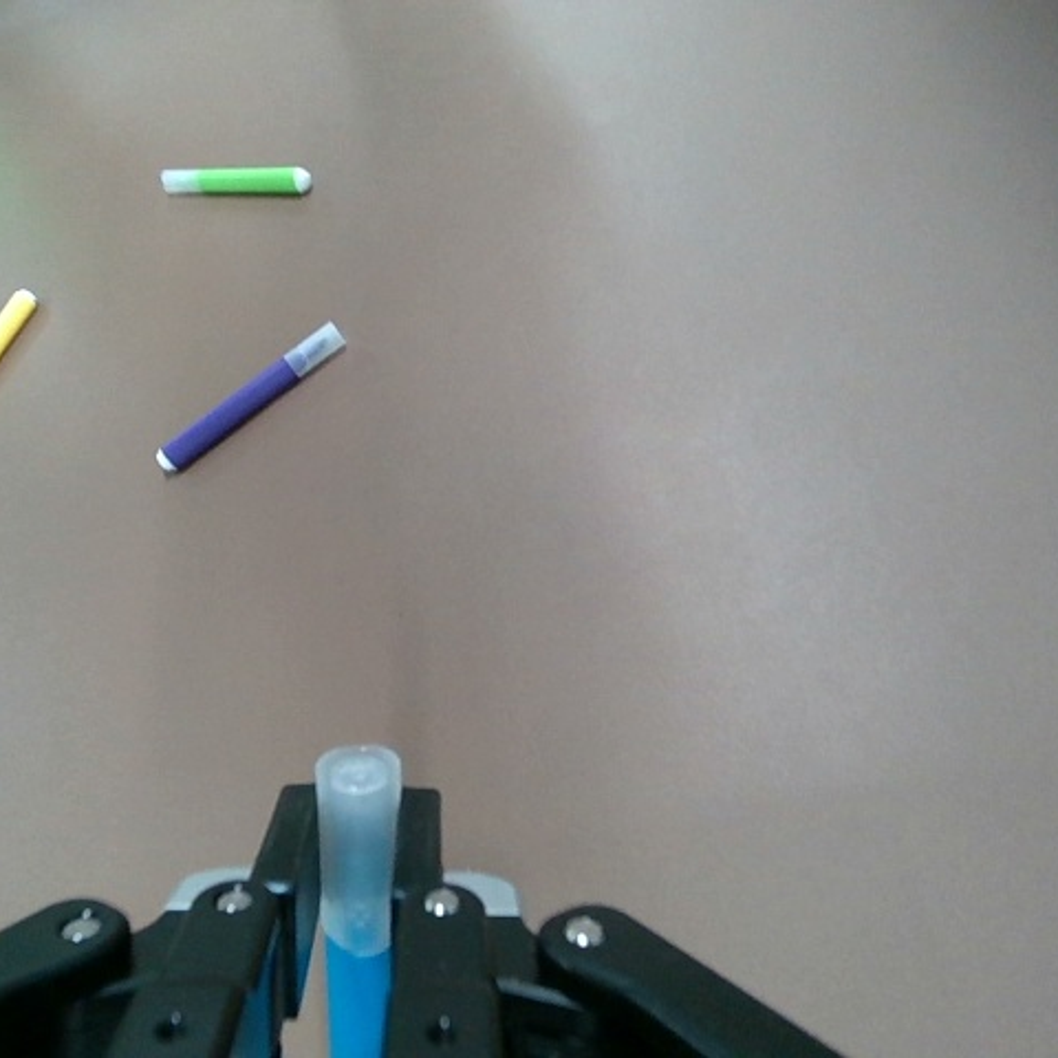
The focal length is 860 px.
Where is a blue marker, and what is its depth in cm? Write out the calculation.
Position in the image: (281, 375)
Edge pixels: (163, 466), (338, 332)
Size in pixels = √((338 − 163)² + (466 − 332)²) = 220 px
Physical size ≈ 13.0 cm
Distance from the camera = focal length × physical size / size in pixels = 860 × 13.0 / 220 = 50.8 cm
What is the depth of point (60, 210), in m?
0.69
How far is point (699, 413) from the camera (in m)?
0.40
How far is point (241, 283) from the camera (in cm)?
56.5
